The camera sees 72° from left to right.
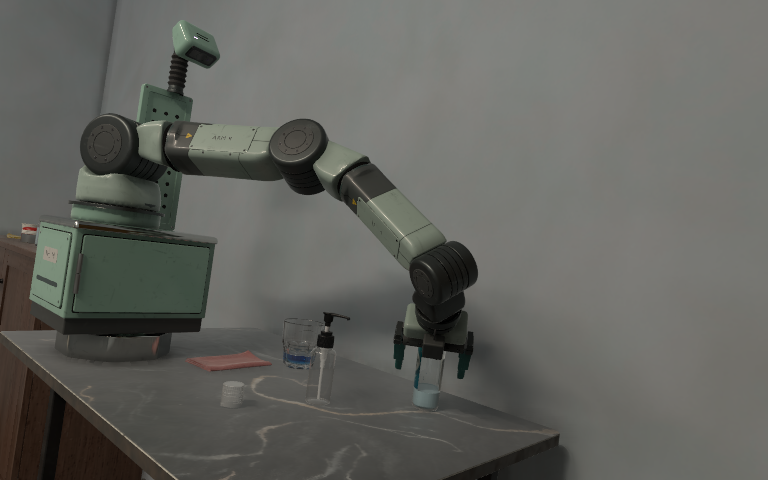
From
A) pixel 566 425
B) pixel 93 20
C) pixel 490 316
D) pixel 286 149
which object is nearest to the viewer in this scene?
pixel 286 149

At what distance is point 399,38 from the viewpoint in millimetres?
1277

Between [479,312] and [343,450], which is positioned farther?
[479,312]

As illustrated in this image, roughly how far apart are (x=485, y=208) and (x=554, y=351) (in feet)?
1.00

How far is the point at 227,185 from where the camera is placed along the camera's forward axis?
173.5cm

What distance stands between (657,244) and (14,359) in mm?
1933

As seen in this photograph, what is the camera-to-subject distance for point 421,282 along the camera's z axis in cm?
72.5

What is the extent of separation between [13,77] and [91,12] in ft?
1.60

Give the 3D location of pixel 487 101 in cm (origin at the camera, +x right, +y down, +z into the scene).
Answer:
(21.3, -28.5, 108.7)

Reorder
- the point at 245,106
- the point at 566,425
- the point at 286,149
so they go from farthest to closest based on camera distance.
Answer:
the point at 245,106, the point at 566,425, the point at 286,149

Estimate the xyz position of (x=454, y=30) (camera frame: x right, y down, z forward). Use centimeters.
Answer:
(15.6, -46.2, 116.5)

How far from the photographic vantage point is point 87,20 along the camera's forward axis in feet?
8.33

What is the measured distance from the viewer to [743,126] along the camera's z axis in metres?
0.78

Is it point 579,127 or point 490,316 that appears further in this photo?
point 490,316

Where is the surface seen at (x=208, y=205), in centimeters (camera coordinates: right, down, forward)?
(-59.9, -11.8, 180.4)

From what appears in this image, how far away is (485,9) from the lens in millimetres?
1115

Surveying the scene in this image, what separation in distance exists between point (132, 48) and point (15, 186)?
2.675 feet

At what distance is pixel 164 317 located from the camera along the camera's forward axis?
3.215 ft

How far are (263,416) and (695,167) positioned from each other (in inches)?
29.48

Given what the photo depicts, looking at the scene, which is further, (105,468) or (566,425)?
(105,468)

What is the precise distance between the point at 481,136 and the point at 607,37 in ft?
0.94

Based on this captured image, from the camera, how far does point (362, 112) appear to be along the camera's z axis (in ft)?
4.38

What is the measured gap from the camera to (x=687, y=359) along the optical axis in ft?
2.61
